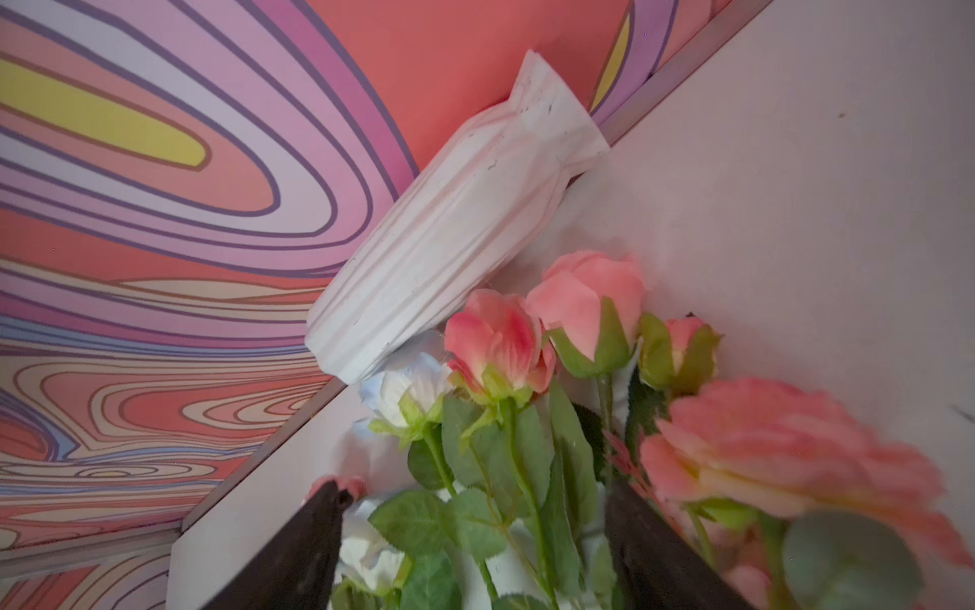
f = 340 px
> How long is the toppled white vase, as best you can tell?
24.2 centimeters
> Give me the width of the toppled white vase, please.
7.4 centimeters
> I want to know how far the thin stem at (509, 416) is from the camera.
18.9 centimeters
